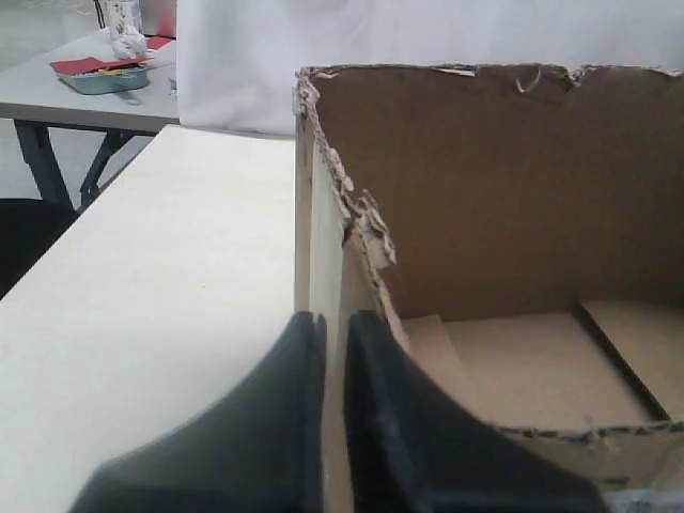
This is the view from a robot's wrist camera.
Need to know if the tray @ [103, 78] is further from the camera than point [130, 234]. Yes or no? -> yes
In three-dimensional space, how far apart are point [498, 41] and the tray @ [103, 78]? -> 58.7 centimeters
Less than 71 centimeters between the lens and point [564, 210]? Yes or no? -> yes
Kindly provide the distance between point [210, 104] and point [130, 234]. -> 25.1 centimeters
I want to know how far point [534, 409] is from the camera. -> 32.2 centimeters
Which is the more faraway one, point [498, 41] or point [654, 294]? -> point [498, 41]
